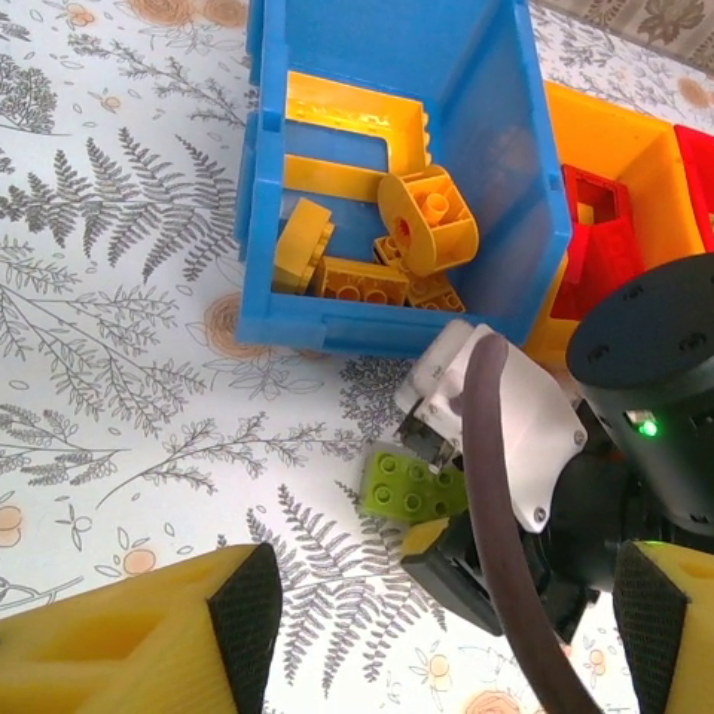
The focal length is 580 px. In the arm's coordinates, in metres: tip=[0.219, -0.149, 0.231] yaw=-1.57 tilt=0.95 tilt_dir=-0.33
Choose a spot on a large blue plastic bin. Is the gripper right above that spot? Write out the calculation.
Large blue plastic bin: pixel (479, 136)
Where the gripper would land: (261, 604)
Gap right in the picture ≈ 0.095 m
Gap up in the picture ≈ 0.276 m
Picture right, in the arm's axes = (cos(yaw), sin(yaw)) = (cos(-1.57), sin(-1.57)) = (0.001, -1.000)
Picture up, in the arm's axes = (-sin(yaw), cos(yaw)) = (1.000, 0.001)
Move = gap right × picture right + gap up × picture up = 0.095 × (0.001, -1.000) + 0.276 × (1.000, 0.001) = (0.276, -0.095) m
Goal = tip + move = (0.219, -0.149) + (0.276, -0.095) = (0.495, -0.244) m
Length of the move = √(0.276² + (-0.095)²) = 0.292 m
Lined up (within 0.02 m)? 0.292 ≥ 0.02, so no
